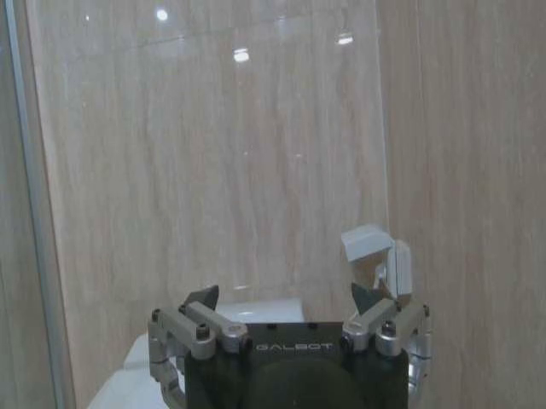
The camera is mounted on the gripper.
Order the spot at pixel column 304, row 198 and the spot at pixel column 389, row 31 by distance to the camera: which is closest?
Answer:
spot at pixel column 389, row 31
Depth reading at the spot at pixel column 284, row 152? Use inches. A rough figure will do. Digits only.
Answer:
32
Find the depth of the spot at pixel column 94, row 143. Use inches. A rough figure will do. Digits only.
Answer:
34
Range to the spot at pixel column 84, row 344? Use inches. A rough figure will do. Digits only.
Answer:
35
Report the depth value at the spot at pixel column 161, row 98. Use inches. A rough figure will do. Digits only.
Answer:
33
Work out how far the spot at pixel column 250, row 172 is from the camera's viewpoint. Use inches. A rough figure will do. Digits only.
Answer:
32
